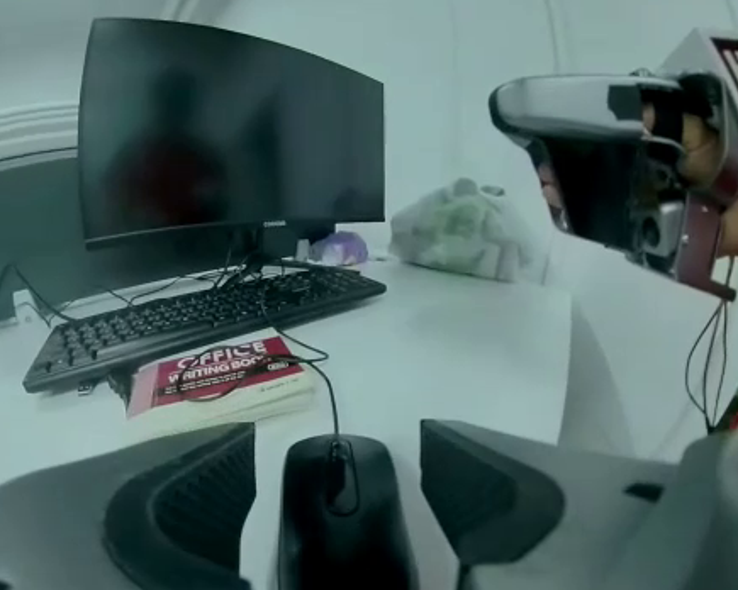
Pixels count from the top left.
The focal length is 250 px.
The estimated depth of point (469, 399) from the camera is 7.9 inches.
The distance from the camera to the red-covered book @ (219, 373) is 7.2 inches.
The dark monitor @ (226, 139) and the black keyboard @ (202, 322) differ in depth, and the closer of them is the black keyboard.
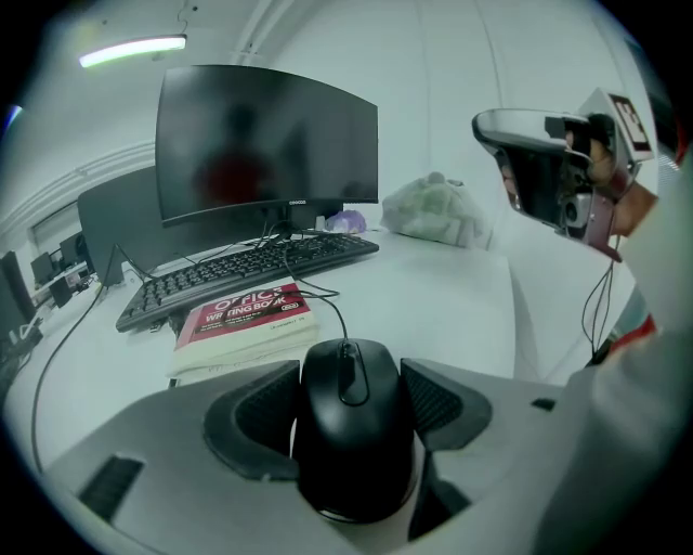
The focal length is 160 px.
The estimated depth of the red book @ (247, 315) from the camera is 5.8 inches.
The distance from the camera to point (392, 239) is 20.5 inches.
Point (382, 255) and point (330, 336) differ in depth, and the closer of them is point (330, 336).
